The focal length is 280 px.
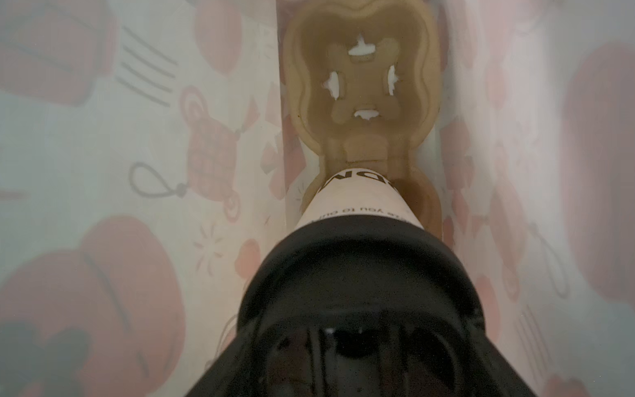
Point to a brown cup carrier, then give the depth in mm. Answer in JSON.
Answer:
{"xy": [301, 77], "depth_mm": 163}

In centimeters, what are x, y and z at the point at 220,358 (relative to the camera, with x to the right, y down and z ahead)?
(-2.3, 3.6, 7.3)

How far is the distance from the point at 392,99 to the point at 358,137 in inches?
1.23

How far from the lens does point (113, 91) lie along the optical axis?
8.9 centimetres

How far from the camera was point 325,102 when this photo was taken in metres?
0.171

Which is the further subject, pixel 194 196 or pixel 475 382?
pixel 194 196

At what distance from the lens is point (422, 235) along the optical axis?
0.076 metres

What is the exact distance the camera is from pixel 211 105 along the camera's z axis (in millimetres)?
128

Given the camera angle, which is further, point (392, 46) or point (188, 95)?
point (392, 46)

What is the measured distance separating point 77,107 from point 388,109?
5.53 inches

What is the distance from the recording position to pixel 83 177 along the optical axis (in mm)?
85

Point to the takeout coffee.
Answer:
[359, 200]

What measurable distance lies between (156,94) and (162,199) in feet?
0.114

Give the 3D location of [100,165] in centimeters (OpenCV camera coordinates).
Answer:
(-6.2, -1.0, 8.8)

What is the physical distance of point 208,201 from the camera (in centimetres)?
13.0

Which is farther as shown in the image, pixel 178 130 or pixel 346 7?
pixel 346 7

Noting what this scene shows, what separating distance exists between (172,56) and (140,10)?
0.015 m

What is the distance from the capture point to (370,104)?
0.550ft

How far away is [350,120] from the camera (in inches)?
6.73
